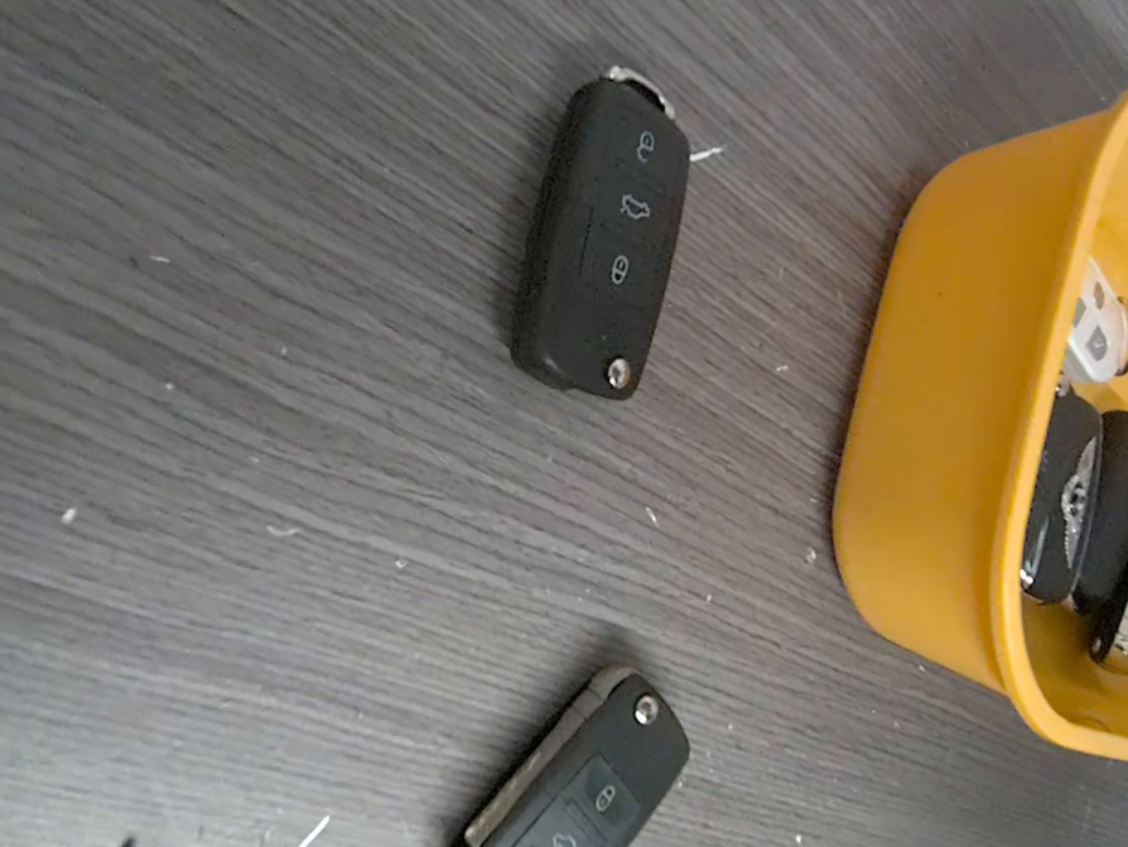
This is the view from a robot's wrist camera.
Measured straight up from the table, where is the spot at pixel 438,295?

0.0 inches.

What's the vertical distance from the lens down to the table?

6.8 inches.

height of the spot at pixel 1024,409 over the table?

2.5 inches.

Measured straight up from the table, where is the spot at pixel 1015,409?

2.4 inches.

